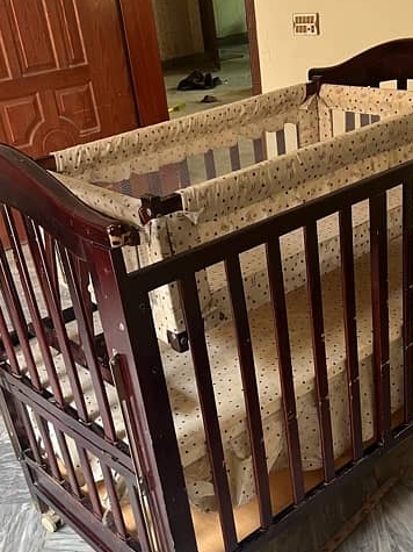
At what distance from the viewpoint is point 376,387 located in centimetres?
148

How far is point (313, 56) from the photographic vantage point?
281 centimetres

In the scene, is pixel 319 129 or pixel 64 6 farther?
pixel 64 6

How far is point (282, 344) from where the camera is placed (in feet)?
4.01

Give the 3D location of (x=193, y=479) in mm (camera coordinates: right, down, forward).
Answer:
(-25, 380, 1259)

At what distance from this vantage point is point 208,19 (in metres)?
8.85

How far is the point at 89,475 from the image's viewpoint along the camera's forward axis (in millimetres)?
1380

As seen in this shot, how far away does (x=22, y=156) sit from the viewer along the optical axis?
107cm

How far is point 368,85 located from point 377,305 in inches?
37.9

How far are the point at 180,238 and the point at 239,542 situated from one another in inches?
23.8

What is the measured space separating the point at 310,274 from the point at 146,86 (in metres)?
2.90

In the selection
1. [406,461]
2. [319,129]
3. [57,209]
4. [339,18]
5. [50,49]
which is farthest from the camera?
[50,49]

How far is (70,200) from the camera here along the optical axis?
99 cm

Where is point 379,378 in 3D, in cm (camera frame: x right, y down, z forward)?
(38, 22, 146)

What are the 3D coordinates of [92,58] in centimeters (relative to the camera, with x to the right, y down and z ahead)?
(-58, -111, 366)

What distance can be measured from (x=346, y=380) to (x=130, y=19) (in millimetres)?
2904

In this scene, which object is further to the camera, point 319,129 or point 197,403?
point 319,129

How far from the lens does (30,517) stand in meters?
1.77

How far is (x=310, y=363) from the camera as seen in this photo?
4.67 feet

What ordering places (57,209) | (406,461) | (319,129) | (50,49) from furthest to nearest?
(50,49) → (319,129) → (406,461) → (57,209)

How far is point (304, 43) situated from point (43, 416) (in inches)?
78.3

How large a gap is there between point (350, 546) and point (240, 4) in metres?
9.19

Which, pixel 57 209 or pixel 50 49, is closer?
pixel 57 209
